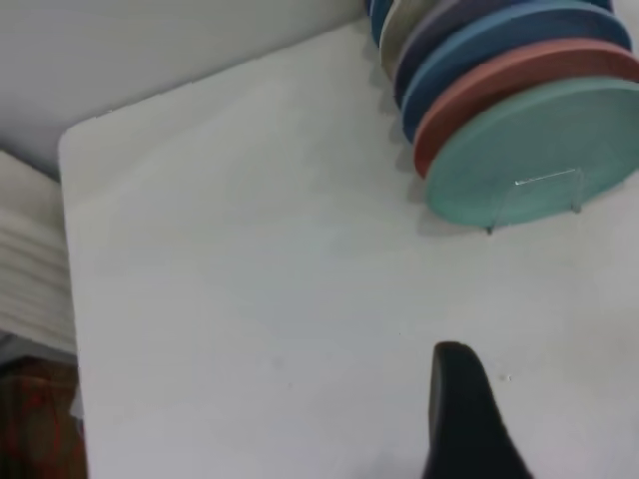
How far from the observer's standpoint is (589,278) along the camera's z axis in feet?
1.907

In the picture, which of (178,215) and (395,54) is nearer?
(395,54)

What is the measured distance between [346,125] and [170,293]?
0.880ft

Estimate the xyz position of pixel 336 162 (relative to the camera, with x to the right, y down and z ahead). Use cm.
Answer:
(1.2, -9.3, 66.9)

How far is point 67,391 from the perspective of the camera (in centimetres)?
159.1

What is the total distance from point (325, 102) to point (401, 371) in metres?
0.312

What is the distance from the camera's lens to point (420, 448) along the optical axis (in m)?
0.567

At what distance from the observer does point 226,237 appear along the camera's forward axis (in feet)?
2.197

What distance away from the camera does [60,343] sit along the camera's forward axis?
0.905 metres

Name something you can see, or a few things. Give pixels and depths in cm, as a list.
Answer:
- rack [543,185]: 55.0 cm
- green plate [528,150]: 49.9 cm

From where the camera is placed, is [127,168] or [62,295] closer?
[127,168]

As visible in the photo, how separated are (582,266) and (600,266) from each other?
0.016 m

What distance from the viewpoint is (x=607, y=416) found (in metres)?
0.545

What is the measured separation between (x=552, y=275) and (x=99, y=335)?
47.3 cm

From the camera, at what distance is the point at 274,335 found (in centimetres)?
62.6

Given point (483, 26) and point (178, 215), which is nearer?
point (483, 26)

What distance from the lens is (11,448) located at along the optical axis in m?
1.576

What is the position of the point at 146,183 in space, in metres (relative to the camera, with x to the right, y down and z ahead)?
(-0.208, -0.074, 0.711)
